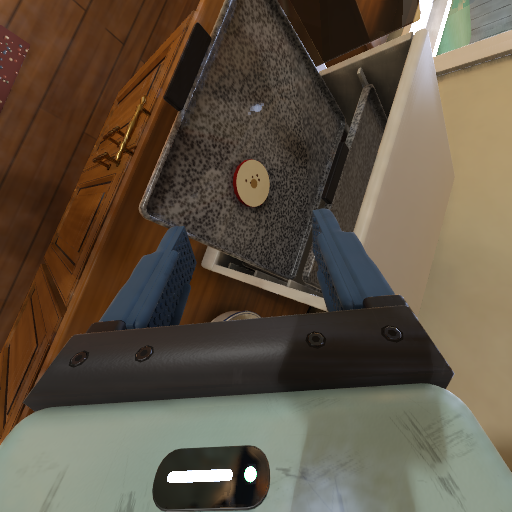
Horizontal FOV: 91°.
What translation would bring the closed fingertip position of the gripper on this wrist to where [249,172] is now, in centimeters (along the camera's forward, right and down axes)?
(14.3, -0.4, -8.8)

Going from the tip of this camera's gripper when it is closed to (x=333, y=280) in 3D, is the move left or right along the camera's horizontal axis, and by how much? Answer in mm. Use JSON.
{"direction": "right", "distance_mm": 33}

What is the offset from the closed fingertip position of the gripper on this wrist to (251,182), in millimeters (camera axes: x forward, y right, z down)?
(148, -2, -78)

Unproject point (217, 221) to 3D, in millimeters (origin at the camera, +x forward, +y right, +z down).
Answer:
(285, -44, -39)

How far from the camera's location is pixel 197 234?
269 mm

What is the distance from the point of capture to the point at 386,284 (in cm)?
8.5

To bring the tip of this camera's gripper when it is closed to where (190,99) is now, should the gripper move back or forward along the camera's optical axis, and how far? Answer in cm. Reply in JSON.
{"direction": "forward", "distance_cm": 8.0}

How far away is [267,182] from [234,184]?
2.06 inches

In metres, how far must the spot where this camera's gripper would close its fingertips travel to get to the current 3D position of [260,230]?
0.182

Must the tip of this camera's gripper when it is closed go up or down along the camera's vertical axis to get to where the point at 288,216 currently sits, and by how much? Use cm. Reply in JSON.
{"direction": "up", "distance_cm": 4.8}

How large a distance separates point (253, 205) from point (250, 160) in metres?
0.052

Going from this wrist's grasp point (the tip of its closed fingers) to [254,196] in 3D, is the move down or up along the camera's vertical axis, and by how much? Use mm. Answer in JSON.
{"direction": "up", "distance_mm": 63}

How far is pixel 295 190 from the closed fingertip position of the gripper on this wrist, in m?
0.242

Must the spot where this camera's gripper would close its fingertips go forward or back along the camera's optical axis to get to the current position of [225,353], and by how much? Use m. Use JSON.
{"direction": "back", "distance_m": 0.093}

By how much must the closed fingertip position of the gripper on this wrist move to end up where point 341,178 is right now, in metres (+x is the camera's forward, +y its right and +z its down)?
(0.170, 0.115, -0.090)

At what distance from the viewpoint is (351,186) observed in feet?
1.191

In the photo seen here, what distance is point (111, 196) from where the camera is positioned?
1.603 feet

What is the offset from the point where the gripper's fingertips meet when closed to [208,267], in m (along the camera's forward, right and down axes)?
(0.257, -0.075, 0.030)

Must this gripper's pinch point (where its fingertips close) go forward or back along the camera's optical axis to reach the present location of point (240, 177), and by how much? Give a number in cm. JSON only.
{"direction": "forward", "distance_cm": 13.5}

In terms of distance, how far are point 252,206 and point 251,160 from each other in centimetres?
5.4
